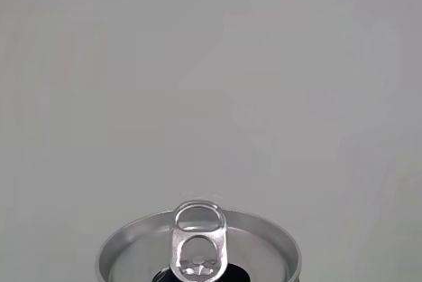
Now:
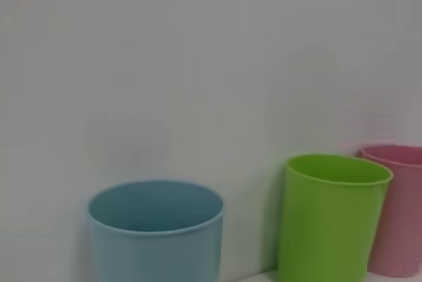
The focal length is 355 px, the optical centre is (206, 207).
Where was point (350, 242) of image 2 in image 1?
out of view
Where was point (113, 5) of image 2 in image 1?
[170, 112]
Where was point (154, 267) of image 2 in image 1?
out of view
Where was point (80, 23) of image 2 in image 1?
[122, 133]
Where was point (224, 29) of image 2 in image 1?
[320, 148]
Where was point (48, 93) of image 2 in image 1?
[63, 219]
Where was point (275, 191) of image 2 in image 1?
out of view
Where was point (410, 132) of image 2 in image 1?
out of view
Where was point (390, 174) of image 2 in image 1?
out of view
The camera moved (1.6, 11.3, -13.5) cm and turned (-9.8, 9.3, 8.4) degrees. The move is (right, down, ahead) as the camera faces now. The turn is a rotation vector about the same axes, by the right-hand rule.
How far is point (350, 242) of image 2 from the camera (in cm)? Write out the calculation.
In image 1: out of view, so can't triangulate
Depth ≈ 54.4 cm
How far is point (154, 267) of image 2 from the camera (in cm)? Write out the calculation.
In image 1: out of view, so can't triangulate
Depth ≈ 36.7 cm
